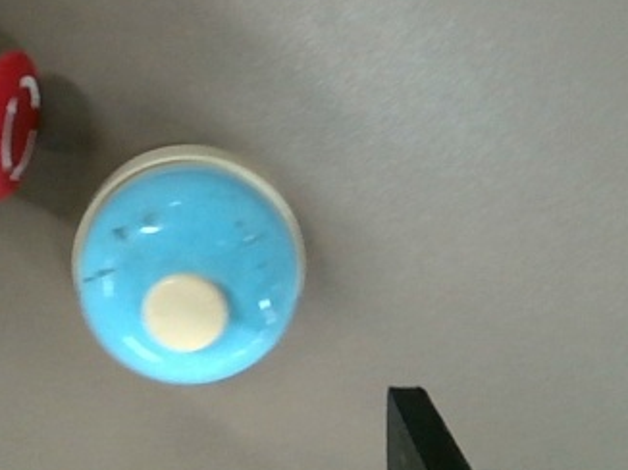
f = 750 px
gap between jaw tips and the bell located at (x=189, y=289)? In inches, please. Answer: About 1.1 in.
